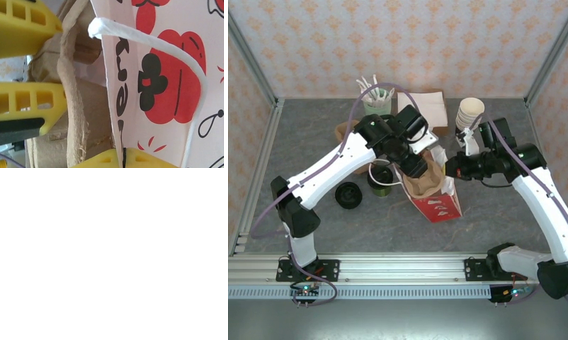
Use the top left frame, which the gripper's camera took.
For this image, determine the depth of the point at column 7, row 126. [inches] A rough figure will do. 4 in
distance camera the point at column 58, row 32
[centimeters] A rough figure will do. 13 cm
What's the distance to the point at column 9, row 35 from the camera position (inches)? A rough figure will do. 5 in
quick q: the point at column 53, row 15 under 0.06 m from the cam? no
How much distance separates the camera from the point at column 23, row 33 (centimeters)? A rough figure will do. 13 cm
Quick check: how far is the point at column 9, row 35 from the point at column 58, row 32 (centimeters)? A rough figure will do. 3 cm
